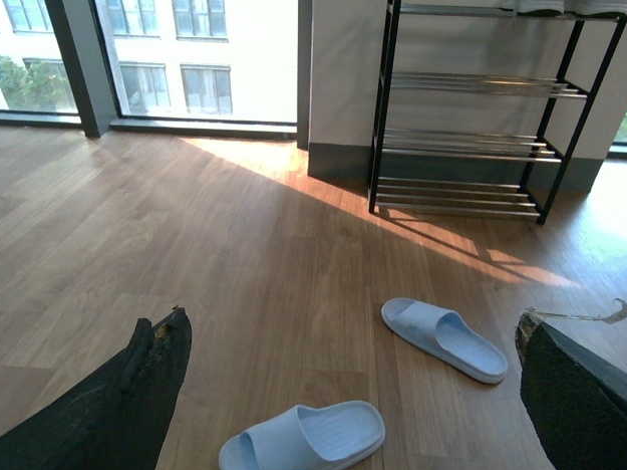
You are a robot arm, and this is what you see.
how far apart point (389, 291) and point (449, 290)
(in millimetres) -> 133 millimetres.
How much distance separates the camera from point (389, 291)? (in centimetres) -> 86.4 centimetres.
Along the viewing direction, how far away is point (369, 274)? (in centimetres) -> 91.2 centimetres.
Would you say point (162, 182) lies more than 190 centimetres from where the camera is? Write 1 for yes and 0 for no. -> 0
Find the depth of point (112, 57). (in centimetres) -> 165.3 centimetres.
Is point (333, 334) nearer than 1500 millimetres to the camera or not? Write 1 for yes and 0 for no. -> 1
